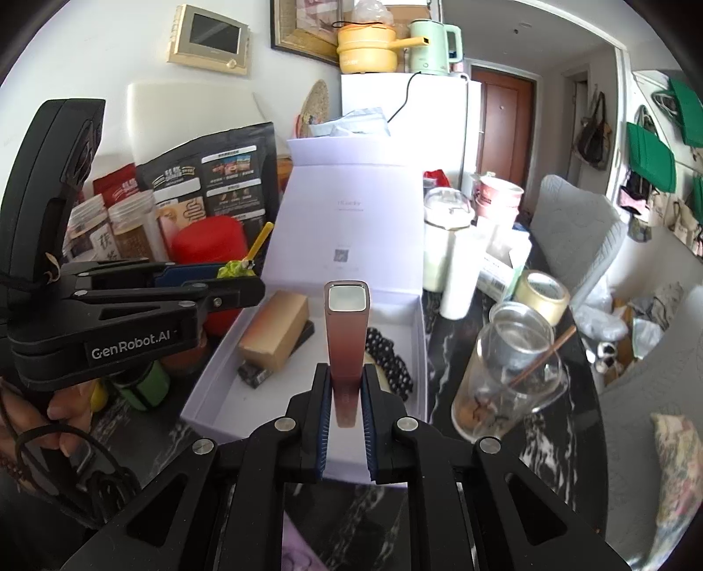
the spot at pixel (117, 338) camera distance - 2.6 in
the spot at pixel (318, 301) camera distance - 14.7 in
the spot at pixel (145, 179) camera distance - 12.2 in
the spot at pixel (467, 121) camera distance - 28.7 in
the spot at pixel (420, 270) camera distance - 13.7 in
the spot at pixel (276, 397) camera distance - 11.4 in
